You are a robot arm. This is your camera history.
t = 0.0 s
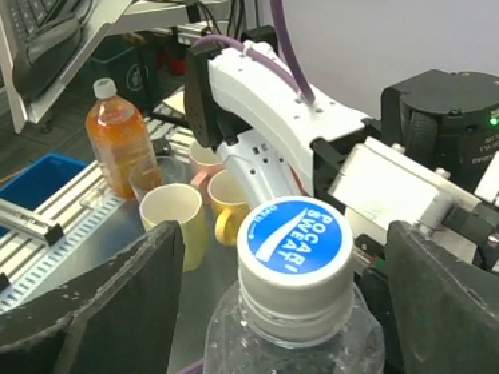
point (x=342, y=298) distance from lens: 131 mm
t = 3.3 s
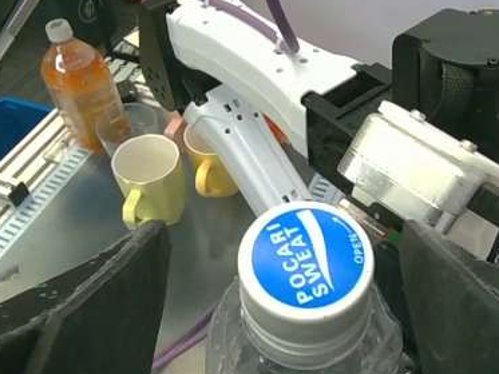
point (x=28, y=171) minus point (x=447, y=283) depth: 720 mm
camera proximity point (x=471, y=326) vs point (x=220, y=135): point (x=471, y=326)
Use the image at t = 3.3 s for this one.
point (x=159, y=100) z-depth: 519 mm
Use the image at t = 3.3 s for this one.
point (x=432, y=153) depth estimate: 159 mm
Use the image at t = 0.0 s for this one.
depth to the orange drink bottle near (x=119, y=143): 819 mm
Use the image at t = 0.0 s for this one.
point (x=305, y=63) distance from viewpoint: 762 mm
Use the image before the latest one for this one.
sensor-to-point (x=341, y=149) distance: 368 mm
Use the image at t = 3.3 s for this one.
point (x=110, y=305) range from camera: 103 mm
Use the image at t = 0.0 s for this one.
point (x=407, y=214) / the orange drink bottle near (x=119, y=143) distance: 690 mm
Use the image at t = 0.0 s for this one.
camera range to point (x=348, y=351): 151 mm
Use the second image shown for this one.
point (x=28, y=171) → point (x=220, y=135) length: 441 mm
